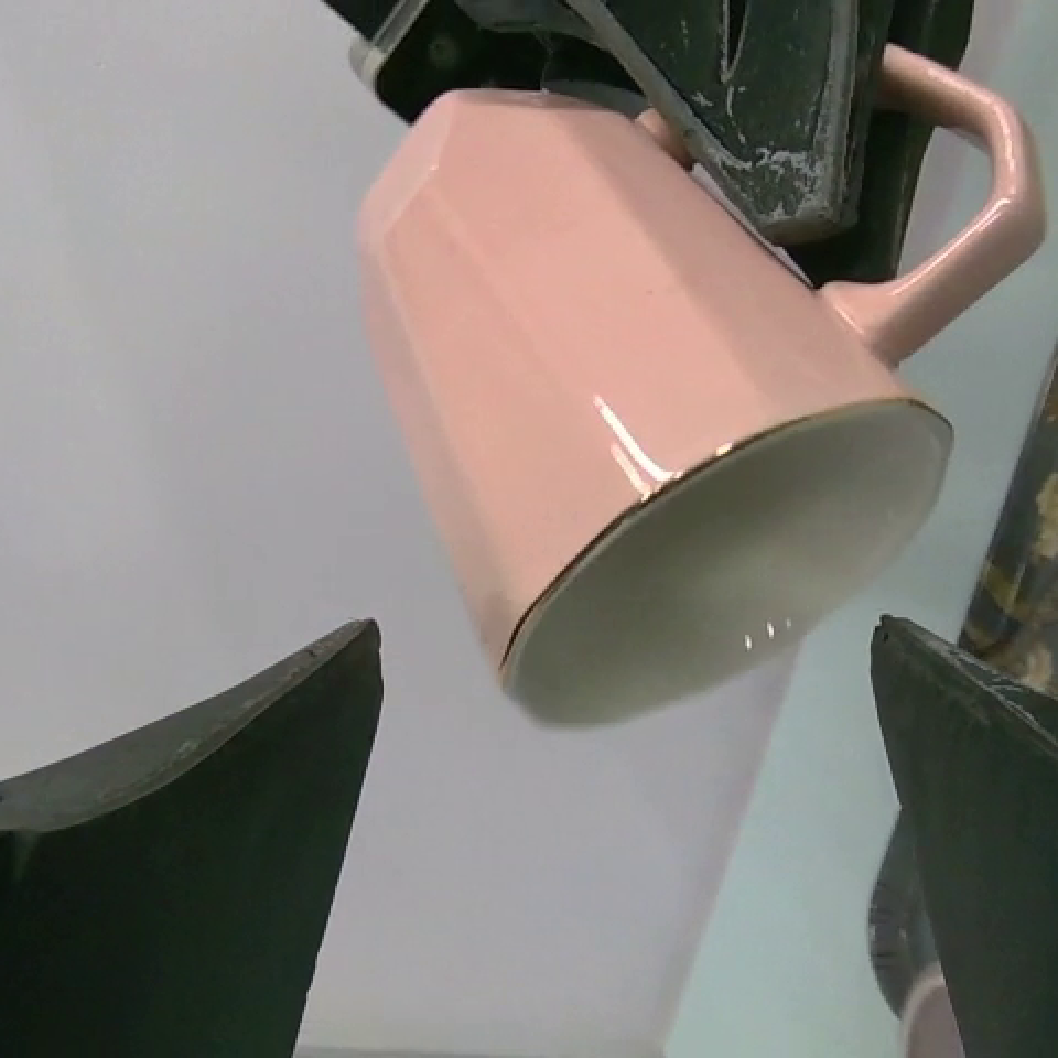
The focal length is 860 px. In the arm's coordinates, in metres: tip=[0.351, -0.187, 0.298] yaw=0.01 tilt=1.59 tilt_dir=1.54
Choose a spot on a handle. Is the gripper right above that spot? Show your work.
Handle: pixel (898, 314)
Where the gripper would land: (696, 654)
Error right in the picture ≈ 0.063 m
Error up in the picture ≈ 0.021 m
Picture right, in the arm's axes = (cos(yaw), sin(yaw)) = (cos(0.01), sin(0.01)) = (1.000, 0.010)
Picture up, in the arm's axes = (-sin(yaw), cos(yaw)) = (-0.010, 1.000)
Move = error right * picture right + error up * picture up = 0.063 * (1.000, 0.010) + 0.021 * (-0.010, 1.000) = (0.063, 0.022) m
Goal = tip + move = (0.351, -0.187) + (0.063, 0.022) = (0.414, -0.165) m
Length of the move = sqrt(0.063^2 + 0.022^2) = 0.067 m
Lined up (within 0.02 m)? 0.067 >= 0.02, so no
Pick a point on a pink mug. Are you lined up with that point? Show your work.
Pink mug: pixel (677, 452)
Where the gripper would land: (696, 654)
Error right in the picture ≈ 0.050 m (measured in the arm's xy plane; from this camera angle, the point appears left of the landing spot)
Error up in the picture ≈ -0.008 m (measured in the arm's xy plane; from this camera angle, the point appears above the landing spot)
Picture right, in the arm's axes = (cos(yaw), sin(yaw)) = (cos(0.01), sin(0.01)) = (1.000, 0.010)
Picture up, in the arm's axes = (-sin(yaw), cos(yaw)) = (-0.010, 1.000)
Move = error right * picture right + error up * picture up = 0.050 * (1.000, 0.010) + (-0.008) * (-0.010, 1.000) = (0.050, -0.007) m
Goal = tip + move = (0.351, -0.187) + (0.050, -0.007) = (0.401, -0.194) m
Length of the move = sqrt(0.050^2 + (-0.007)^2) = 0.050 m
Lined up (within 0.02 m)? 0.050 >= 0.02, so no
